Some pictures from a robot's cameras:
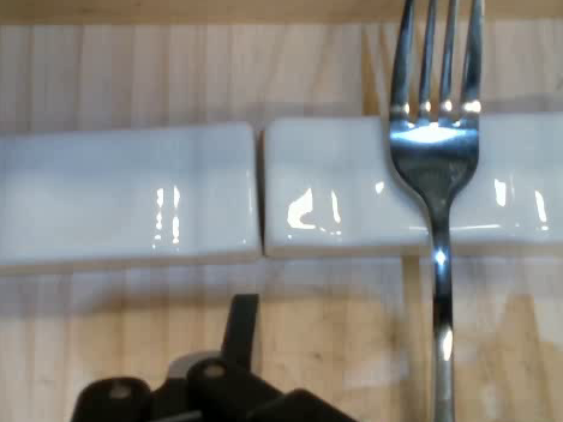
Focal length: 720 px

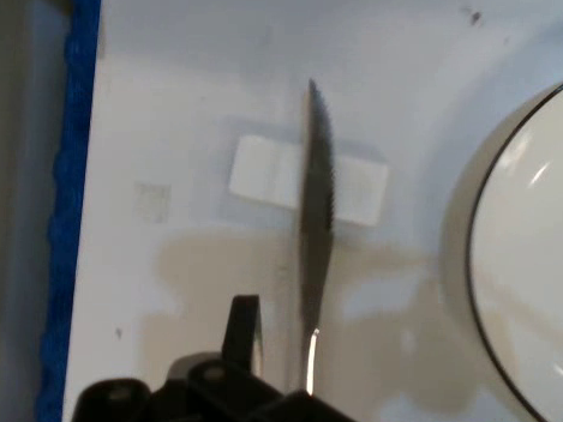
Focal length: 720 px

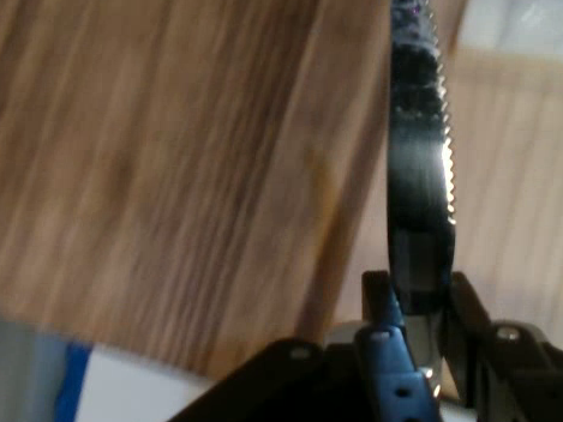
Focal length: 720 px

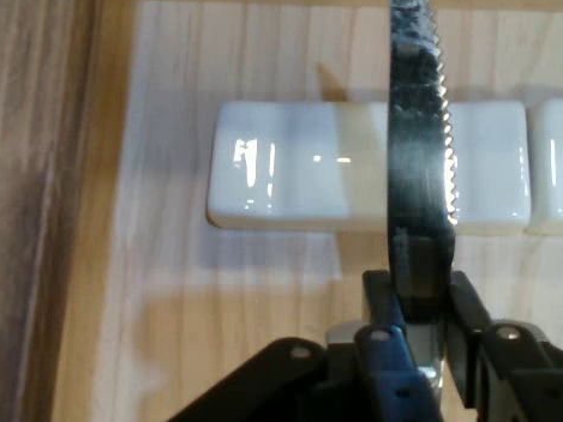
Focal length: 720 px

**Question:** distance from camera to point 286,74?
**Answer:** 264mm.

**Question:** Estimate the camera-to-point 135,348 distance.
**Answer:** 257mm.

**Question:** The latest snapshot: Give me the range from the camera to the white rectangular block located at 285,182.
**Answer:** 240mm.

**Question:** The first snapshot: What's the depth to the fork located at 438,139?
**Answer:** 212mm.

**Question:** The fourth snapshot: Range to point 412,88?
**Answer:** 164mm.

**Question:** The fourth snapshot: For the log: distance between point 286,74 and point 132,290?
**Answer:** 96mm.

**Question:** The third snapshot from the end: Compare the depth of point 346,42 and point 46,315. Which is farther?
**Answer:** Point 46,315.

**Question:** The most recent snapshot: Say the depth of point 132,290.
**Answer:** 260mm.

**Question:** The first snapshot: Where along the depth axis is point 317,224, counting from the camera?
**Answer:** 217mm.

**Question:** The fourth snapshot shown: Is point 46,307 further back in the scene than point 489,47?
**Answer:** No.

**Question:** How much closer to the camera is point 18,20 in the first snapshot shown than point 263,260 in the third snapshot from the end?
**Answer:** 121mm.

